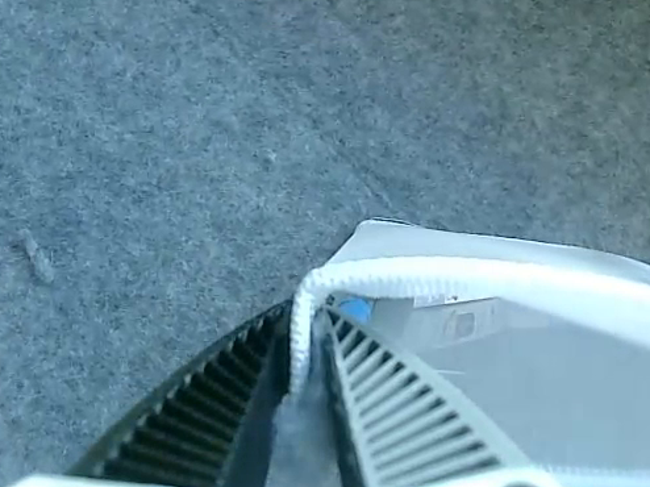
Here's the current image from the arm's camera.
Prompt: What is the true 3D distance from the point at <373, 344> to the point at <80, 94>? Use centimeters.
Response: Around 26.5 centimeters, point to point.

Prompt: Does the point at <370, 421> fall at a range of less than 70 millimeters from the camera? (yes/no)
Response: No.

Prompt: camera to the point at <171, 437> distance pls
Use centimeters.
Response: Roughly 9.0 centimeters from the viewpoint.

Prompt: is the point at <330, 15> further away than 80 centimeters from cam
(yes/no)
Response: No.

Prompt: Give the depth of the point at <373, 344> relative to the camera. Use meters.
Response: 0.118 meters from the camera.

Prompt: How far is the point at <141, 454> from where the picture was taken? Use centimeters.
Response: Depth: 8.6 centimeters.

